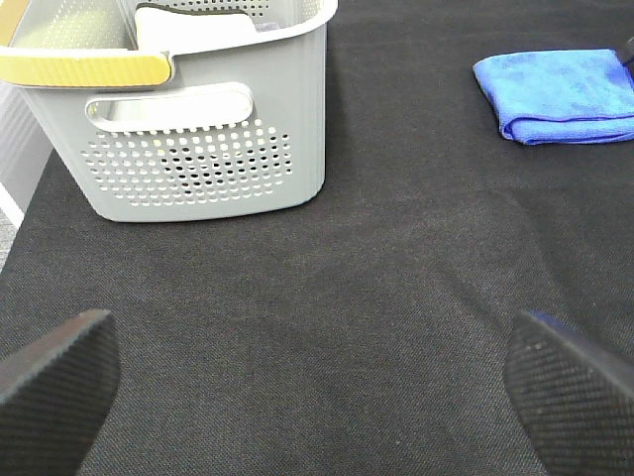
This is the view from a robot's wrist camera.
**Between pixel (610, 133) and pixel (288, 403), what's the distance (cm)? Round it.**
39cm

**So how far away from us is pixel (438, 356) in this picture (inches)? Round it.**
14in

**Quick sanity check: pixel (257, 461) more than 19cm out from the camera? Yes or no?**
Yes

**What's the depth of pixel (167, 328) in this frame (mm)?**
377mm

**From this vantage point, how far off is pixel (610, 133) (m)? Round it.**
0.47m

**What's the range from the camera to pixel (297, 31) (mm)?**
305mm

